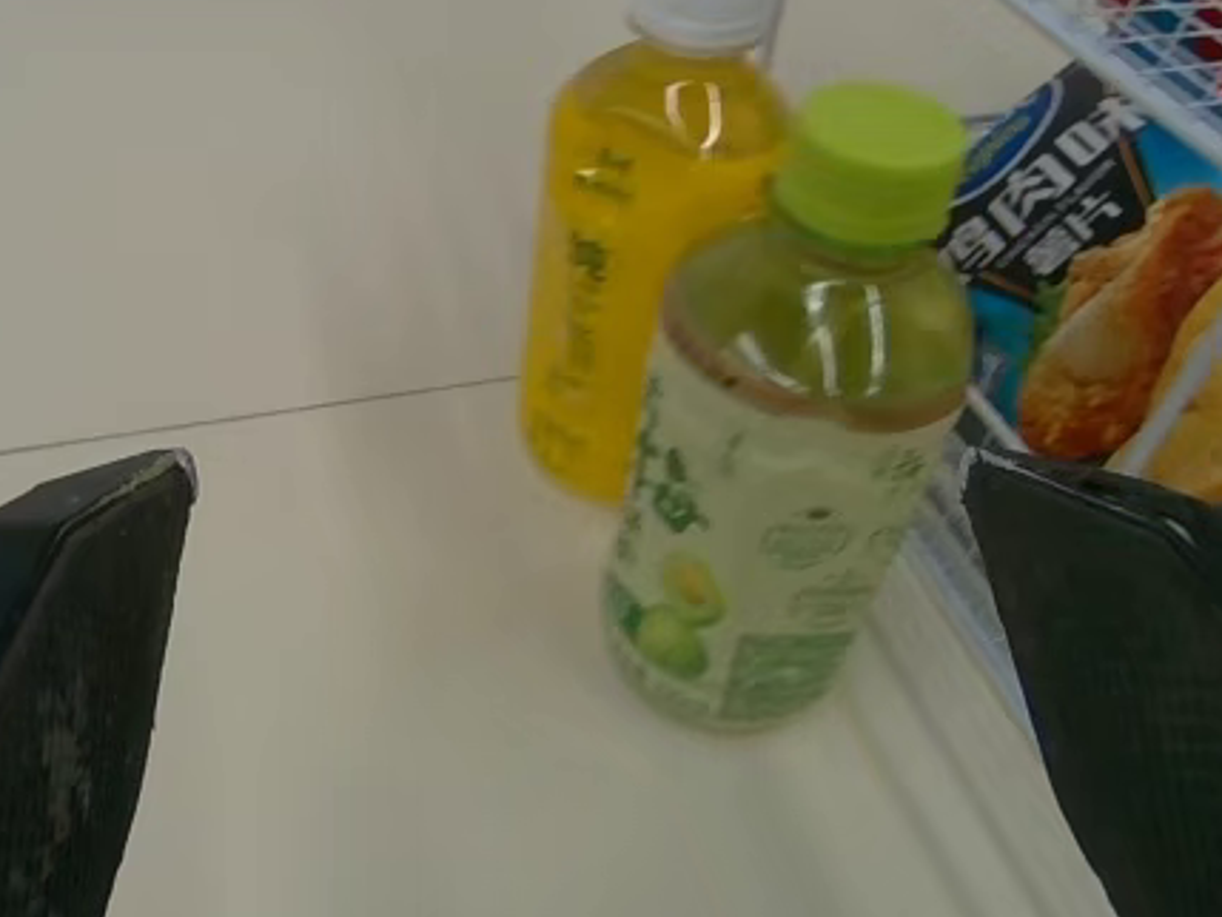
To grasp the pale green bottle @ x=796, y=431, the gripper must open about 58 millimeters.
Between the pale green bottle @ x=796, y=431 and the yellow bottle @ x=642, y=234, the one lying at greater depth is the yellow bottle.
